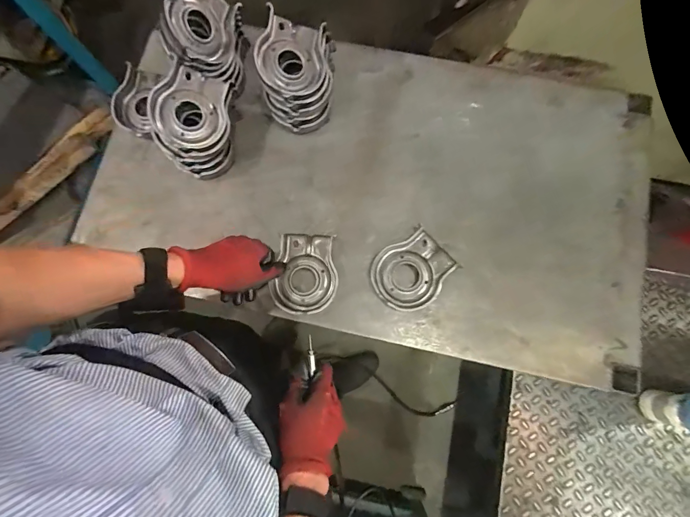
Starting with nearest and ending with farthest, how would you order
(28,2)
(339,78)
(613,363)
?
(613,363)
(339,78)
(28,2)

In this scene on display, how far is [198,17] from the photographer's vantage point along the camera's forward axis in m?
0.507

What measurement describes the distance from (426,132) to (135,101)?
504 mm

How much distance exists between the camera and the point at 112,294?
13.48 inches

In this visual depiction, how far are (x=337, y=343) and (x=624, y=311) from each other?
887 millimetres

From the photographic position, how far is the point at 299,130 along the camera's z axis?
571 mm

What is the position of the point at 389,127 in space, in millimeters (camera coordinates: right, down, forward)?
(74, -219, 565)

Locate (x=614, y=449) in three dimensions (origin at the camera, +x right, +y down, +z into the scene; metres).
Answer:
(0.692, 0.492, 0.867)

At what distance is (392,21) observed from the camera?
4.986 ft

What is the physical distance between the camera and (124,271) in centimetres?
34.3

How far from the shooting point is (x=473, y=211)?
0.543m

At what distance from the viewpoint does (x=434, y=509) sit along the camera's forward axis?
1.139 metres

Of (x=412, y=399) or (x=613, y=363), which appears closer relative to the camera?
(x=613, y=363)

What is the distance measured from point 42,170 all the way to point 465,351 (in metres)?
1.322

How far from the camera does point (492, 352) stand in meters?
0.498

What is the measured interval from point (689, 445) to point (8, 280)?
1.405 m

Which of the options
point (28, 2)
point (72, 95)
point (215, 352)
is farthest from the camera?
point (72, 95)

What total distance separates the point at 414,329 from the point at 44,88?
1.740 m

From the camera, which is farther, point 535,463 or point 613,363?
point 535,463

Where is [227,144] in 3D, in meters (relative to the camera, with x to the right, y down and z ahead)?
(-0.185, -0.179, 0.529)

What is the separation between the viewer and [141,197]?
22.54 inches

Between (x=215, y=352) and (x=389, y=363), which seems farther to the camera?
(x=389, y=363)

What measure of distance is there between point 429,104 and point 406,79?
0.230ft
